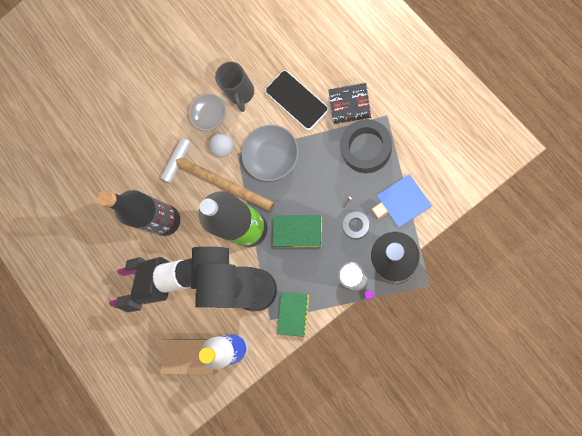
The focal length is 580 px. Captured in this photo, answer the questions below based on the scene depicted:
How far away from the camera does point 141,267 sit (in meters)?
1.24

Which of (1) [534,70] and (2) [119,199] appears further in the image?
(1) [534,70]

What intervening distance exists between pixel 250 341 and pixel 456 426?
111.3 cm

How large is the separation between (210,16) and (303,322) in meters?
0.79

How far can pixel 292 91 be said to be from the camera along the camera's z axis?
4.547ft

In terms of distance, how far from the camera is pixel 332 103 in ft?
4.40

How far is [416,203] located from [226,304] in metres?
0.50

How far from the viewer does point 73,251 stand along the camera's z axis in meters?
1.43

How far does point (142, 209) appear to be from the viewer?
120.1 cm

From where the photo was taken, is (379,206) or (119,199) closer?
(119,199)

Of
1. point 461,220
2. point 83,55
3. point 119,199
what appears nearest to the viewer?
point 119,199

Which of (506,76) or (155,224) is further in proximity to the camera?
(506,76)

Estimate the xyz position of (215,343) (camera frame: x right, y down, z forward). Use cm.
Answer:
(-15.1, 25.3, 117.1)

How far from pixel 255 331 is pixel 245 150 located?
0.42 meters

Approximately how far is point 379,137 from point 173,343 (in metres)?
0.66

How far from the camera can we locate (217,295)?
1.06 m

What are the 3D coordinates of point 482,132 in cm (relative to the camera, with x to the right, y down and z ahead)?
(42.8, -19.2, 130.2)

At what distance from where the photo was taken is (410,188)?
1.30m

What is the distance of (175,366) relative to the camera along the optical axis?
130.6cm

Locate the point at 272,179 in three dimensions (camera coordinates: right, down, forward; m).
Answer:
(-0.043, -0.089, 1.341)

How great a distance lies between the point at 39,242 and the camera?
4.765ft

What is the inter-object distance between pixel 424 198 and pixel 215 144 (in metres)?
0.49

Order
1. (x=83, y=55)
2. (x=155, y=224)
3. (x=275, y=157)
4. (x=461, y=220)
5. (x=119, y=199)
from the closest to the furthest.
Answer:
(x=119, y=199) → (x=155, y=224) → (x=275, y=157) → (x=83, y=55) → (x=461, y=220)
